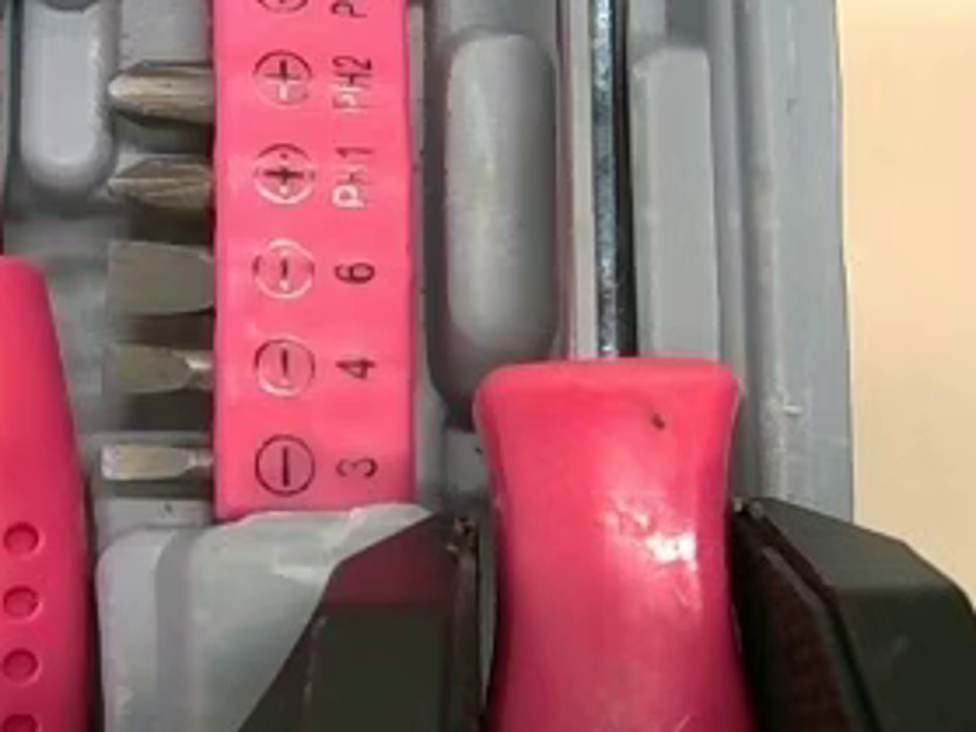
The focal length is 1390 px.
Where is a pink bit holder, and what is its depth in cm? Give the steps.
Position in the image: (281, 208)
Edges: (215, 227), (418, 227)
Span in pixels = 418 − 215 = 203 px
Physical span ≈ 1.7 cm
Distance from the camera = focal length × physical span / span in pixels = 1390 × 1.7 / 203 = 11.6 cm
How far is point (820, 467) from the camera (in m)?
0.115
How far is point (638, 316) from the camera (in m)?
0.117
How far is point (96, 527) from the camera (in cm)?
11.5
